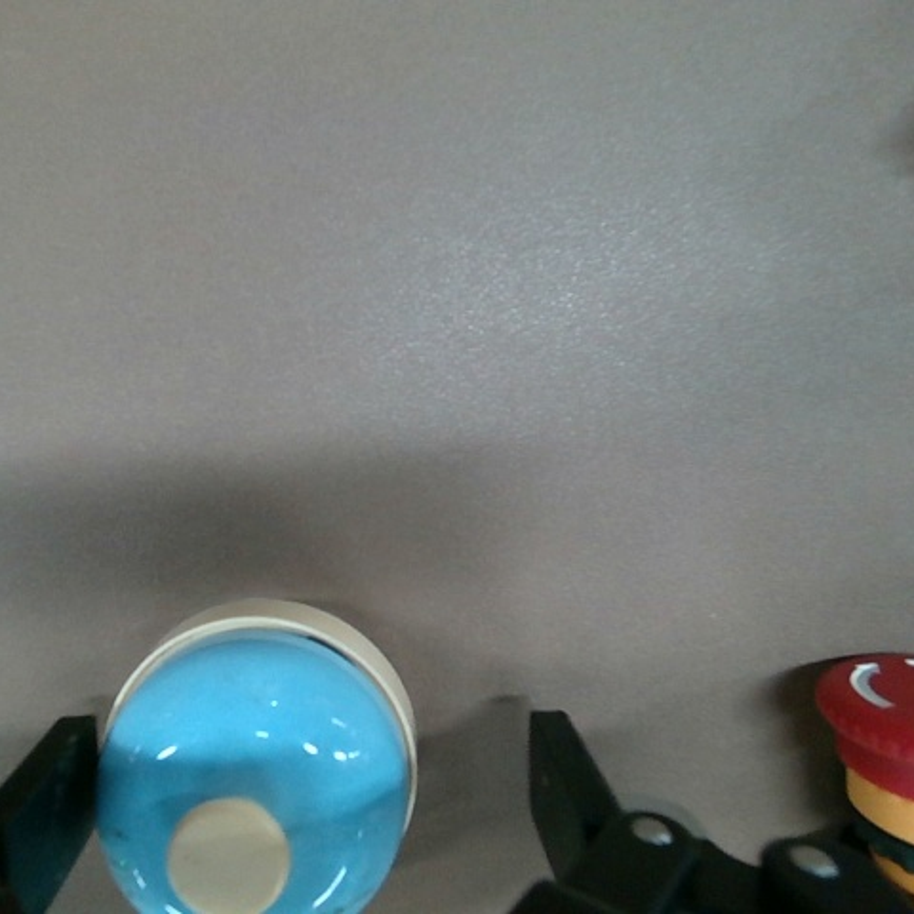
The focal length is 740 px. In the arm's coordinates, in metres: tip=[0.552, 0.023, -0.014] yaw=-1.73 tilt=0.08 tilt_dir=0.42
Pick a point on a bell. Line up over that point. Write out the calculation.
Bell: pixel (258, 764)
Spot straight below the gripper: (313, 728)
Gap right in the picture ~ -0.004 m
Gap up in the picture ~ 0.014 m, after correcting for the viewing angle (in raw pixels, the point is below the landing spot)
Picture right, in the arm's axes = (cos(yaw), sin(yaw)) = (cos(-1.73), sin(-1.73)) = (-0.159, -0.987)
Picture up, in the arm's axes = (-sin(yaw), cos(yaw)) = (0.987, -0.159)
Move = gap right * picture right + gap up * picture up = -0.004 * (-0.159, -0.987) + 0.014 * (0.987, -0.159) = (0.014, 0.002) m
Goal = tip + move = (0.552, 0.023) + (0.014, 0.002) = (0.566, 0.025) m
Distance to move = sqrt(0.014**2 + 0.002**2) = 0.014 m
Already lined up (within 0.02 m)? 0.014 < 0.02, so yes
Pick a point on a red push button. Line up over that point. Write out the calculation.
Red push button: pixel (901, 753)
Spot straight below the gripper: (313, 728)
Gap right in the picture ~ 0.106 m
Gap up in the picture ~ 0.010 m, after correcting for the viewing angle (in raw pixels, the point is below the landing spot)
Picture right, in the arm's axes = (cos(yaw), sin(yaw)) = (cos(-1.73), sin(-1.73)) = (-0.159, -0.987)
Picture up, in the arm's axes = (-sin(yaw), cos(yaw)) = (0.987, -0.159)
Move = gap right * picture right + gap up * picture up = 0.106 * (-0.159, -0.987) + 0.010 * (0.987, -0.159) = (-0.007, -0.106) m
Goal = tip + move = (0.552, 0.023) + (-0.007, -0.106) = (0.545, -0.083) m
Distance to move = sqrt((-0.007)**2 + (-0.106)**2) = 0.106 m
Already lined up (within 0.02 m)? 0.106 >= 0.02, so no
